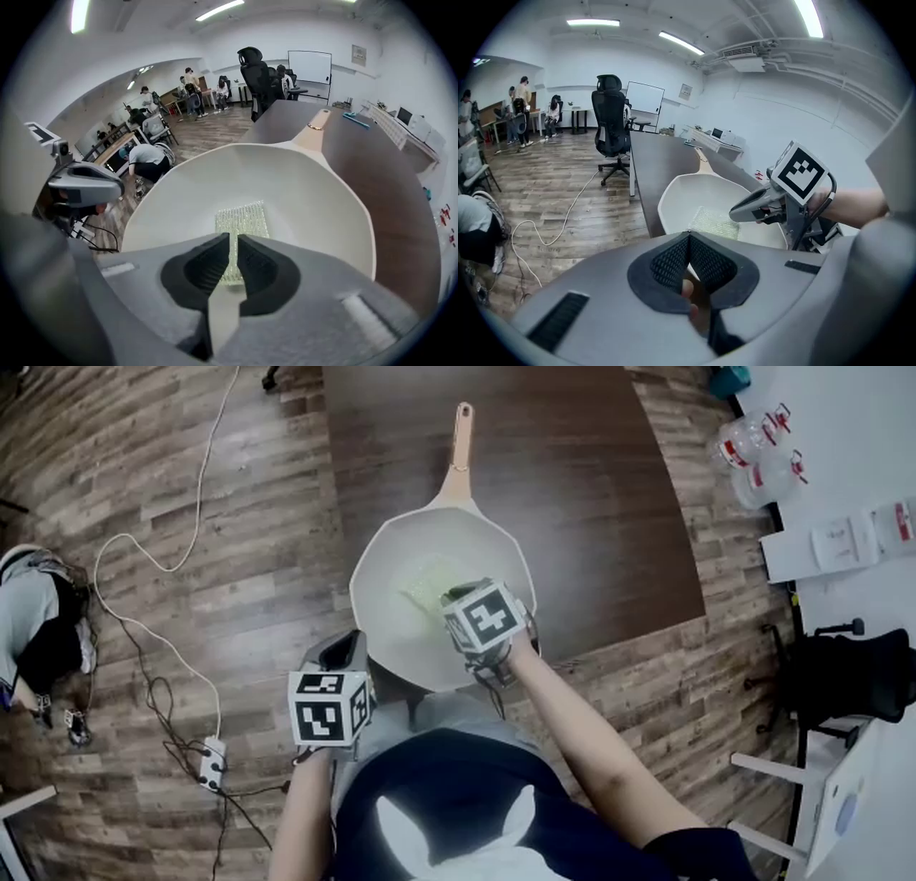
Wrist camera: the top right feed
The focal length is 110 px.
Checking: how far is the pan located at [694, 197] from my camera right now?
about 13.0 inches
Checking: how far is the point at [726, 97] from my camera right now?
about 118.8 inches
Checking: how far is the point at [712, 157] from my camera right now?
about 35.2 inches
